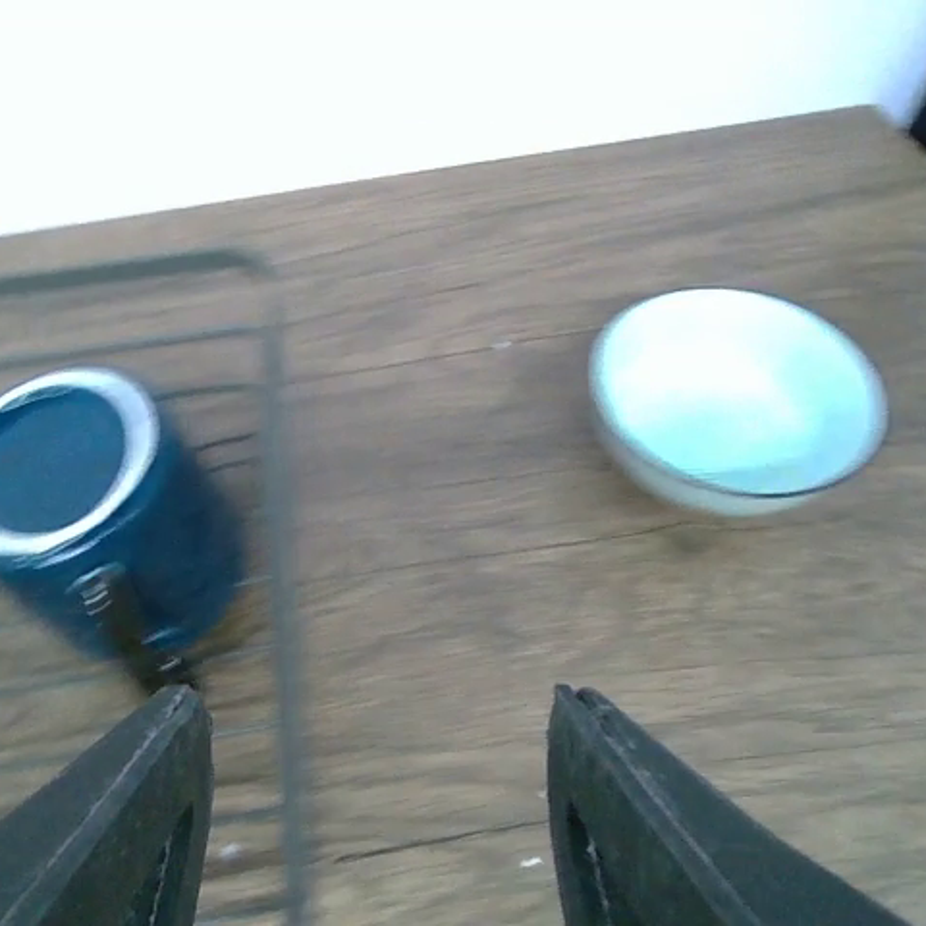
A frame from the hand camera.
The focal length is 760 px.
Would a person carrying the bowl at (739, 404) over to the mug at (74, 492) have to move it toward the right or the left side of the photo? left
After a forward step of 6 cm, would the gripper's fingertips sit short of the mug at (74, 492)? yes
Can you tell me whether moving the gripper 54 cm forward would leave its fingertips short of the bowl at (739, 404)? no
